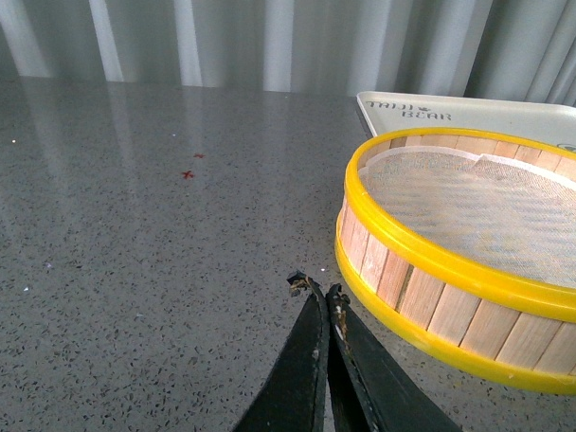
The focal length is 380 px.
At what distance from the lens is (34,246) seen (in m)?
0.28

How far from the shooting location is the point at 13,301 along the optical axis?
0.775ft

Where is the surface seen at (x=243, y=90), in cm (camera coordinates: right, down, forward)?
(-8.0, -22.7, 68.7)

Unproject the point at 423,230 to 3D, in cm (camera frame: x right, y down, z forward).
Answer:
(10.0, 1.1, 28.1)

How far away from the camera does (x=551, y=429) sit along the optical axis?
0.19 metres

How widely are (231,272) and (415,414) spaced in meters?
0.22

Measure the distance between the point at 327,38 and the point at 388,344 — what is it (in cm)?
58.1

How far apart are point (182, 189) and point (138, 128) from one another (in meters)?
0.18

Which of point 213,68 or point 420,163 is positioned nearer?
point 420,163

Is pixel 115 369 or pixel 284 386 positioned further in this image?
pixel 115 369

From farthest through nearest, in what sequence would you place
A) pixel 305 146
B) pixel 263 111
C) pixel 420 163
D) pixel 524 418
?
pixel 263 111
pixel 305 146
pixel 420 163
pixel 524 418

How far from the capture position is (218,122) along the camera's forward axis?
0.54 meters

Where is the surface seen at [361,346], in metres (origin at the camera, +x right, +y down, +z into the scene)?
(0.015, 0.026, 0.076)

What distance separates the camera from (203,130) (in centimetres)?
50.8

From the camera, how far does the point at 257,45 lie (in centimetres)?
66.1

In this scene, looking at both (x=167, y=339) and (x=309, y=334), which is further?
(x=167, y=339)

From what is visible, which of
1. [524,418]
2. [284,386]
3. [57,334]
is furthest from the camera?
[57,334]

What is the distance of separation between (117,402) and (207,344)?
0.05 metres

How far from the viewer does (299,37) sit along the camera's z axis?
63.6 cm

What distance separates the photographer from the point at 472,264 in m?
0.19

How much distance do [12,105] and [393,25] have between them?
1.979ft

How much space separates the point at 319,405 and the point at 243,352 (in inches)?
6.38

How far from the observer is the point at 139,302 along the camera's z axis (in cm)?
24.2
